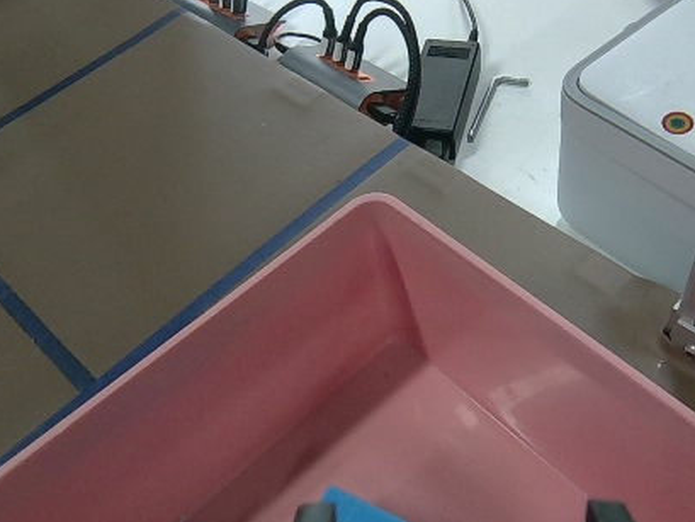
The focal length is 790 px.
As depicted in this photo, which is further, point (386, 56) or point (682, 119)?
point (386, 56)

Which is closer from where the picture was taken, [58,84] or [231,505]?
[231,505]

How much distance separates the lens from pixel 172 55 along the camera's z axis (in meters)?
0.595

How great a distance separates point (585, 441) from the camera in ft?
1.051

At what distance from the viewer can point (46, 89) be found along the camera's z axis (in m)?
0.592

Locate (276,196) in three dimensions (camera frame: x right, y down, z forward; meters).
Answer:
(-0.044, -0.040, 0.492)

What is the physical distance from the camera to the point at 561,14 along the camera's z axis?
673 mm

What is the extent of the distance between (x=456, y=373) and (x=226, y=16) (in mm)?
425

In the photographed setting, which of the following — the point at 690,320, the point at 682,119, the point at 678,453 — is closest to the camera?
the point at 678,453

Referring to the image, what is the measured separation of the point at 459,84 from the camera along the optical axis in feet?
1.968

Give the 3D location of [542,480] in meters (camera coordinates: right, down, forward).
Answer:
(0.089, 0.100, 0.354)

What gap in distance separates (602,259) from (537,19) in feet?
1.065

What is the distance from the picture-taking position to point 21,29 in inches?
25.35

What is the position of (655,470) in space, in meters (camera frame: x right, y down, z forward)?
(0.116, 0.079, 0.290)

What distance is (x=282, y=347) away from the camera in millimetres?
354

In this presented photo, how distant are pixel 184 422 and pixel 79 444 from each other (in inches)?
1.83

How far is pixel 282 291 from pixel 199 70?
0.298 metres

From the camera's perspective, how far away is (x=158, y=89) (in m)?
0.572

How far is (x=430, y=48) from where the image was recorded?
2.063 feet

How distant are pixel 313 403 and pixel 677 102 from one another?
253mm

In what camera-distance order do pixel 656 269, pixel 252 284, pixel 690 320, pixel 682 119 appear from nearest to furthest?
pixel 252 284
pixel 690 320
pixel 682 119
pixel 656 269

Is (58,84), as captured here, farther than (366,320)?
Yes

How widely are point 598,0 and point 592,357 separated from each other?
49.4 centimetres
